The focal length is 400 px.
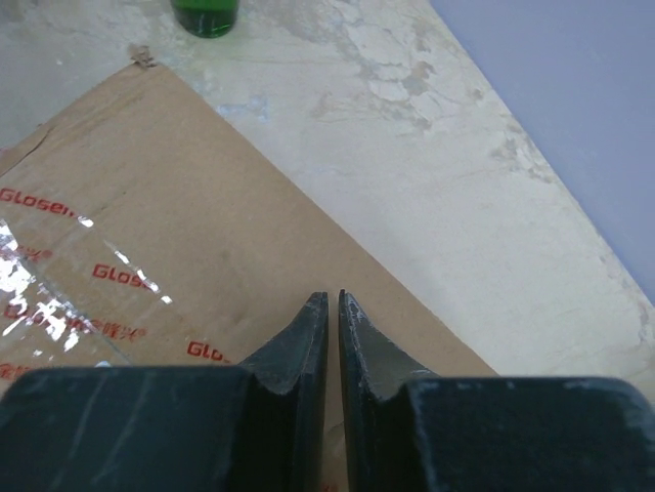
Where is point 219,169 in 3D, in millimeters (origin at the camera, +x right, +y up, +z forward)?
(-48, 34, 168)

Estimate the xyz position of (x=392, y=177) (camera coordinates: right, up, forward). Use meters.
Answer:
(0.056, 0.073, 0.394)

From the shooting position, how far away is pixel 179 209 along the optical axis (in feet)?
0.514

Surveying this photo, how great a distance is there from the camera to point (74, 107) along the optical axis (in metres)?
0.160

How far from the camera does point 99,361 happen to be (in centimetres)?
13.4

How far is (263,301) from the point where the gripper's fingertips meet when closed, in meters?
0.027

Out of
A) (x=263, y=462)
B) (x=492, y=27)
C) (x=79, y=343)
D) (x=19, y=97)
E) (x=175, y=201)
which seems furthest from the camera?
(x=492, y=27)

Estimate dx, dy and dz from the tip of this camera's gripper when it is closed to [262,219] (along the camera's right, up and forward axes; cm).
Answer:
(-2.9, 3.1, 1.7)

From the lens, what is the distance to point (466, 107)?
1.423 ft

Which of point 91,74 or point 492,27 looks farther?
point 492,27

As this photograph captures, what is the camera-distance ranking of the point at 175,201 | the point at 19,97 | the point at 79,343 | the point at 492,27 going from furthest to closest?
1. the point at 492,27
2. the point at 19,97
3. the point at 175,201
4. the point at 79,343

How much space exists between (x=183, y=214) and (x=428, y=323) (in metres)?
0.110

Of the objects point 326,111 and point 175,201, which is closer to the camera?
point 175,201

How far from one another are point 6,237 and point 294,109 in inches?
11.54

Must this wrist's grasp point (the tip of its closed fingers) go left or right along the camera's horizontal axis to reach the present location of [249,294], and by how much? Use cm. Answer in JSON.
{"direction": "left", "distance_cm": 3.2}

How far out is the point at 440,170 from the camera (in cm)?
40.8

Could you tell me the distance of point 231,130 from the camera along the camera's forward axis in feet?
0.577

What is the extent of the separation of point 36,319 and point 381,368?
0.411 ft

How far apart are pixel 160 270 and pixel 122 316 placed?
2.0 cm

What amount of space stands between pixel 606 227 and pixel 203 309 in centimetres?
44.1

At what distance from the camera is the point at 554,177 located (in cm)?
43.6

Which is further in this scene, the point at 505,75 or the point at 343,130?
the point at 505,75

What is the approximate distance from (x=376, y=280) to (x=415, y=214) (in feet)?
0.755

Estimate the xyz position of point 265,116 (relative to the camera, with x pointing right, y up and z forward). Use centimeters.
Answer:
(-6.7, 12.9, 38.2)

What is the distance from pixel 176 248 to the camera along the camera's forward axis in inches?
5.98

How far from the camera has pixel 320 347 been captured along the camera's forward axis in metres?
0.095

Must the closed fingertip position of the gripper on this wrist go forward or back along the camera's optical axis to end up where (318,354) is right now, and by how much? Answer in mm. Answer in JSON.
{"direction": "back", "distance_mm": 58}
